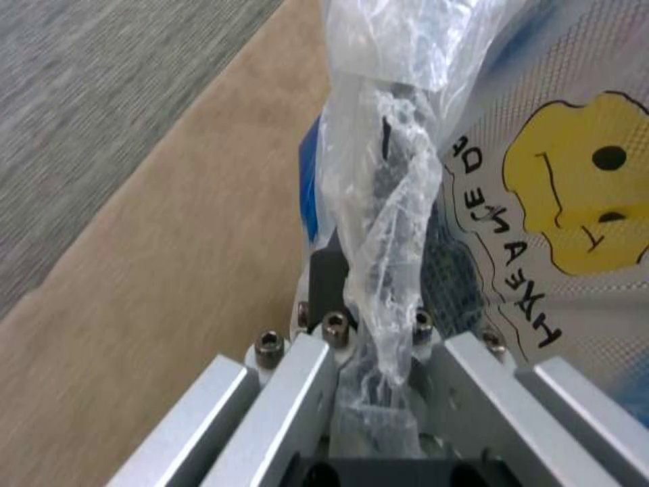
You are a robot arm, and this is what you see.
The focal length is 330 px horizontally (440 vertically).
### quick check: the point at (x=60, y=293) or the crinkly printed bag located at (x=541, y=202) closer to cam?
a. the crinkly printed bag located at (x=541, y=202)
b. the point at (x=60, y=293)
a

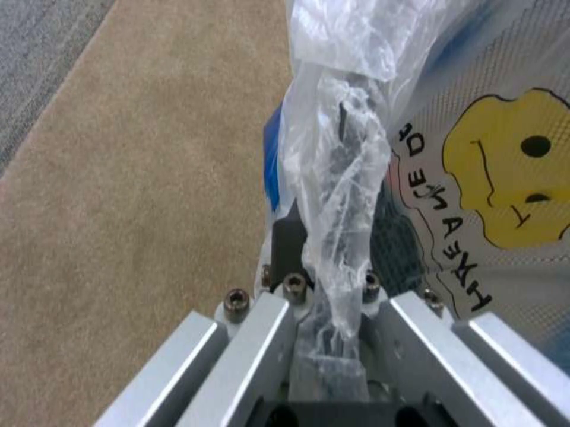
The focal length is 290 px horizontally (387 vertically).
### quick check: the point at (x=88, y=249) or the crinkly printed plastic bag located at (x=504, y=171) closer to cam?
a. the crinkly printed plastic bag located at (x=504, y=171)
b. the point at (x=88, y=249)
a

